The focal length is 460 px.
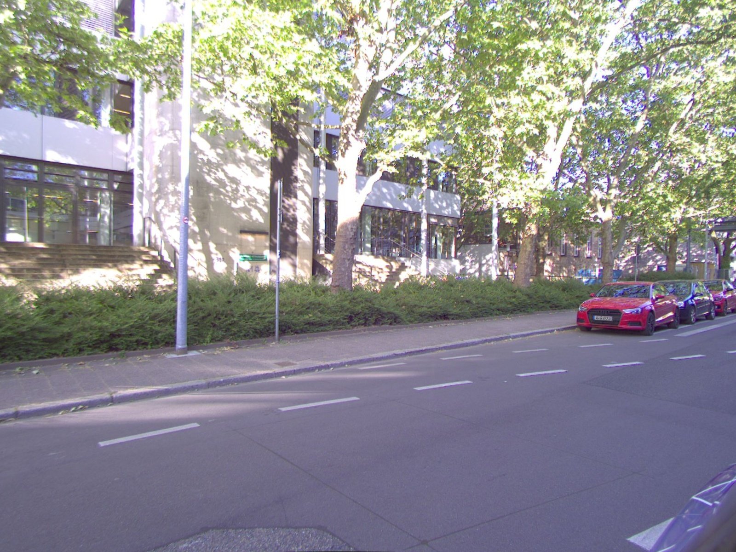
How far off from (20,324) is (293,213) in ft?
43.1

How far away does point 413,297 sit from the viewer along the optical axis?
512 inches

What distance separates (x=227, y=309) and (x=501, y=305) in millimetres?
9598

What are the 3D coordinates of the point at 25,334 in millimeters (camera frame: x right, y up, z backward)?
(-5113, -846, -6529)

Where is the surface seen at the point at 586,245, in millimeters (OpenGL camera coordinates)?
(26379, 3573, -57105)

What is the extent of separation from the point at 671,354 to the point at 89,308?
10675 millimetres

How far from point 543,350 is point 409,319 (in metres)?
3.72

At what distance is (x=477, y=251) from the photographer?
44668 millimetres

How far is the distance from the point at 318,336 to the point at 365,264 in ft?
39.4

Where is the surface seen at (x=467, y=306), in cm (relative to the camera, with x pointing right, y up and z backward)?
(302, -89, -1419)

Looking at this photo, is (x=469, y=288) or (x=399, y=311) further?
(x=469, y=288)

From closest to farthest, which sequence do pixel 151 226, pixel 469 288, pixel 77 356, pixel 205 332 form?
1. pixel 77 356
2. pixel 205 332
3. pixel 469 288
4. pixel 151 226

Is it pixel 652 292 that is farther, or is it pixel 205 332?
pixel 652 292

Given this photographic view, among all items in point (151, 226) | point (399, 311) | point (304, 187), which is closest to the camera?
point (399, 311)

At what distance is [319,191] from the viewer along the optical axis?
69.9 feet

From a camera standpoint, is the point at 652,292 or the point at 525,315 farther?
the point at 525,315

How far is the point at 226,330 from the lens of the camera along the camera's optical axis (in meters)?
8.82

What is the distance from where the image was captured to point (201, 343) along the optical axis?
8244mm

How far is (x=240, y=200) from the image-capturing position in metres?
17.4

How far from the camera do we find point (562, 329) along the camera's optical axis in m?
13.5

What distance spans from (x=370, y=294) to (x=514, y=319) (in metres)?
5.56

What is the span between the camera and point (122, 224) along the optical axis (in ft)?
68.1

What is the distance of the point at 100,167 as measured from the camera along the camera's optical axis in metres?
18.4
